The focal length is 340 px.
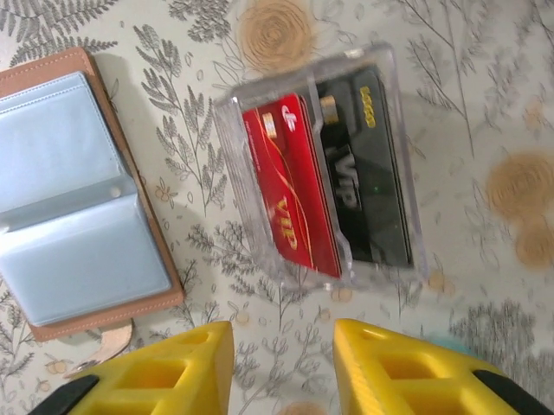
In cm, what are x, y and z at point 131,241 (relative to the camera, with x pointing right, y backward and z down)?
(-8.8, -20.0, 2.0)

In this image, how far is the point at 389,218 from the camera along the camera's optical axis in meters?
0.151

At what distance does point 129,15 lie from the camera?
182 mm

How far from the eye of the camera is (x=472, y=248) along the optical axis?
0.215 metres

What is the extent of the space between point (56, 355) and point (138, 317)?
6.7 centimetres

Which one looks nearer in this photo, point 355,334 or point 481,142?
point 355,334

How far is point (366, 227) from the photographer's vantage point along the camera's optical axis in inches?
6.34

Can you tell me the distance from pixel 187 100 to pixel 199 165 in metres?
0.037

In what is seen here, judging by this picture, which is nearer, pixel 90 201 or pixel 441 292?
pixel 90 201

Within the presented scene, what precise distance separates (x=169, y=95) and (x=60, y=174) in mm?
77

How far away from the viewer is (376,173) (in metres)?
0.148

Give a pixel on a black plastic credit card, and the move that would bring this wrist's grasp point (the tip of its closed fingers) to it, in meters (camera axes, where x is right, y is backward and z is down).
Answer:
[368,186], offset (0.039, -0.060, -0.045)

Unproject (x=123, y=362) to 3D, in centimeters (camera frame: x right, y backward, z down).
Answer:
(-3.2, -6.8, 3.2)

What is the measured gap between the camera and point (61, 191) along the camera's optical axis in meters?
0.194

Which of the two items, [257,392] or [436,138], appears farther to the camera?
[257,392]

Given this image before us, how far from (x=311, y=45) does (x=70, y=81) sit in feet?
0.434

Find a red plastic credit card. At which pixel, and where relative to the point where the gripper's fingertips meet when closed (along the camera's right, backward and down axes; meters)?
(290, 199), offset (0.004, -0.076, -0.040)

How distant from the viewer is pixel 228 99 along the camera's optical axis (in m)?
0.190

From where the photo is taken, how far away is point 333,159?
16.1 centimetres
